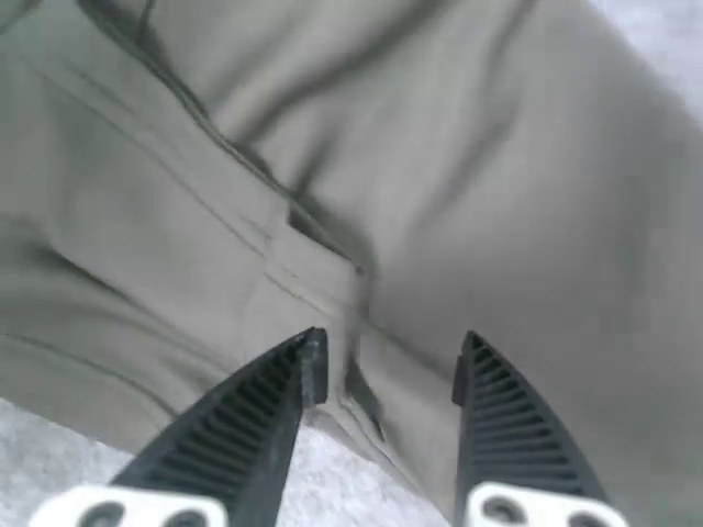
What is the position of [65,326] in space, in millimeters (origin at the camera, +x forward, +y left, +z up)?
(155, 93, -20)

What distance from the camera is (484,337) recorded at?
0.550 ft

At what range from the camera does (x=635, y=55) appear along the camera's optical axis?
0.479ft

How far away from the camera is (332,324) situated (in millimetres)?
156

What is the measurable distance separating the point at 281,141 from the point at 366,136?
25 mm

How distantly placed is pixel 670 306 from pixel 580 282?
0.105 ft

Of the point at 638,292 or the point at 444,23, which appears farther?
the point at 638,292

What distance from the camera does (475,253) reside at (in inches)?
6.29

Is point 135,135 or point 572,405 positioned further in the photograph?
point 572,405

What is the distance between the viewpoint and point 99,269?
147 millimetres

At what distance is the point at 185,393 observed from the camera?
156 mm

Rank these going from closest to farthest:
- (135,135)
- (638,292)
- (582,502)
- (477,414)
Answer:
(582,502)
(477,414)
(135,135)
(638,292)

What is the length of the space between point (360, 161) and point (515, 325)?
0.075 meters

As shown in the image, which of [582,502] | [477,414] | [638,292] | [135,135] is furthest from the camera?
[638,292]

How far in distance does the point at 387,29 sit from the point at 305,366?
0.317ft

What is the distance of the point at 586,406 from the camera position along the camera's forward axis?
0.173 metres

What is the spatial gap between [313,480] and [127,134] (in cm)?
13.2

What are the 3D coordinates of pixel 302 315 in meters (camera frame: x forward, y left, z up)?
(0.153, 0.019, -0.016)

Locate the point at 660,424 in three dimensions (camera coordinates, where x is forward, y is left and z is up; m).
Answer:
(0.178, -0.107, -0.058)

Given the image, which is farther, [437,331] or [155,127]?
[437,331]

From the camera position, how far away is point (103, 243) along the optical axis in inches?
5.70

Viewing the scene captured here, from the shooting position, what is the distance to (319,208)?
0.151 meters

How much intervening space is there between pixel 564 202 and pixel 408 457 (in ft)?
0.338
